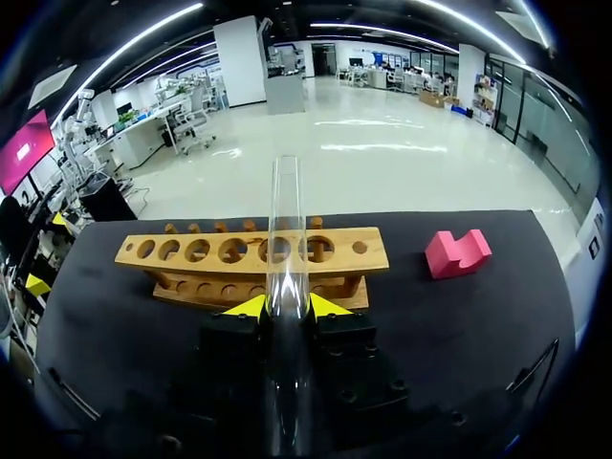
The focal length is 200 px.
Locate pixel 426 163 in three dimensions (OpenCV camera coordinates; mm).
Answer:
(1538, -690, 1907)

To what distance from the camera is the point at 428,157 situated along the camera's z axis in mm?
1985

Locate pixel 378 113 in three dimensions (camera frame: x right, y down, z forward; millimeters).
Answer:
(1539, -1983, 3053)

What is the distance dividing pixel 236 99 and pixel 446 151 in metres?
4.412

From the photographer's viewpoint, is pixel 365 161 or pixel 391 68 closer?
pixel 365 161

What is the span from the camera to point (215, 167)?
6.993 ft

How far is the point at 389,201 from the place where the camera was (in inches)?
59.53

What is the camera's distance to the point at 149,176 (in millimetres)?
2304

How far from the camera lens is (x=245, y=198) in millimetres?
1676

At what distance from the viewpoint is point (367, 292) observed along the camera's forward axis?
18.7 centimetres

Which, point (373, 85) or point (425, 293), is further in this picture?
point (373, 85)

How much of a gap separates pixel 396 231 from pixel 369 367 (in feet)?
0.706

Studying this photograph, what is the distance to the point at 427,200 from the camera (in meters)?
1.481

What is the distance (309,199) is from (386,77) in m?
5.522

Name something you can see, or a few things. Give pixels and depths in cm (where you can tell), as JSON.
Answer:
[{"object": "clear glass test tube", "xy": [285, 240]}, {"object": "pink notched block", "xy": [458, 252], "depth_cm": 16.1}]

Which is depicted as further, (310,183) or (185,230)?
(310,183)

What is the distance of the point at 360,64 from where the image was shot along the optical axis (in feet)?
14.268

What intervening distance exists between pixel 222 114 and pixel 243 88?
787 mm
